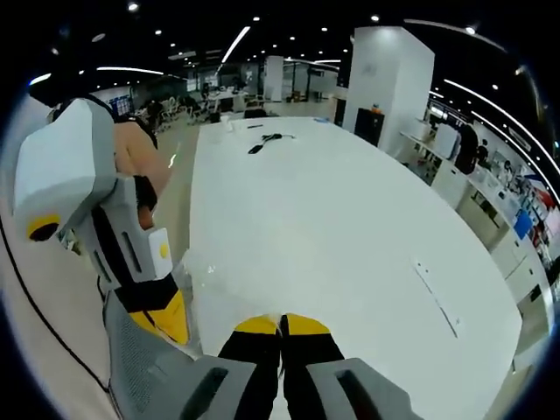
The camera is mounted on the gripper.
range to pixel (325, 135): 120 cm
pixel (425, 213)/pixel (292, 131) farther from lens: Pixel (292, 131)
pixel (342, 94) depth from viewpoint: 325 cm
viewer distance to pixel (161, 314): 10 cm
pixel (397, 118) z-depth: 207 cm
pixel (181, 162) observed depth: 300 cm
